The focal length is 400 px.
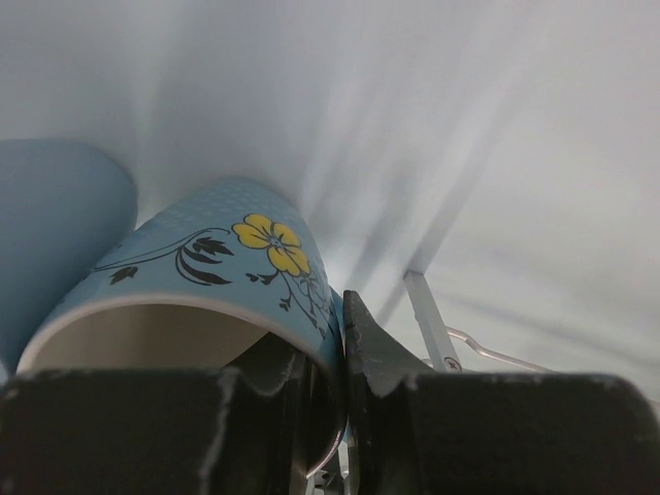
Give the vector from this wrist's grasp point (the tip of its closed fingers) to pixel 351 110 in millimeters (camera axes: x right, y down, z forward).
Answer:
(9, -78, 23)

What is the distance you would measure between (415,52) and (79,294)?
147 mm

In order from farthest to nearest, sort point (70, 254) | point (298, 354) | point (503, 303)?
point (503, 303)
point (70, 254)
point (298, 354)

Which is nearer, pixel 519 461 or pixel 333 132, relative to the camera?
pixel 519 461

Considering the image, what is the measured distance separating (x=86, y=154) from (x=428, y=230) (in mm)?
157

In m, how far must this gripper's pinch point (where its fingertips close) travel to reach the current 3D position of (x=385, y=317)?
0.09

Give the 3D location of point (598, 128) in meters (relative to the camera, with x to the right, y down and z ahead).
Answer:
(0.123, -0.057, 0.185)

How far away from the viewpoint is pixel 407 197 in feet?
0.64

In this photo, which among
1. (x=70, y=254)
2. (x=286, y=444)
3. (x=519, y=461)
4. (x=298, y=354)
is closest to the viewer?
(x=519, y=461)

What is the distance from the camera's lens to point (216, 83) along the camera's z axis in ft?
0.54

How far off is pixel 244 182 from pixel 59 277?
80 millimetres

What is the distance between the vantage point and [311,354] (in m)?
0.10

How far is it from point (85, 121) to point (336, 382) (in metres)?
0.15

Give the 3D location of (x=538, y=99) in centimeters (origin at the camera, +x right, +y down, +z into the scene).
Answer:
(9.0, -6.7, 17.6)

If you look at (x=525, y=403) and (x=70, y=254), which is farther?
(x=70, y=254)

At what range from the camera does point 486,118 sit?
179 millimetres

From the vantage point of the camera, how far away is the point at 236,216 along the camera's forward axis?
12.4 cm

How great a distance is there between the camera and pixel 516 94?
174 millimetres

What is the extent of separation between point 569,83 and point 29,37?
218 millimetres

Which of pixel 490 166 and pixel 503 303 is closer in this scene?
pixel 490 166

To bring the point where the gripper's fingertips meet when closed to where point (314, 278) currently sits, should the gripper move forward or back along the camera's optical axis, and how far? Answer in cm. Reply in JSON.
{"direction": "back", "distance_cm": 2.9}

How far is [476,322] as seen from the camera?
0.24 m

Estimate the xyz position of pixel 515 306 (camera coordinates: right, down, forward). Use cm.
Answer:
(10.6, 3.3, 23.5)

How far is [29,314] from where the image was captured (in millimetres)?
103

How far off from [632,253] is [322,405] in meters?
0.21

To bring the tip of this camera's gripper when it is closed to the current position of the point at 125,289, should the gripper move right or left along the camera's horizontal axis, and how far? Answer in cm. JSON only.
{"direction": "left", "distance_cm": 4.3}

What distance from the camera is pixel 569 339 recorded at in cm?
25.3
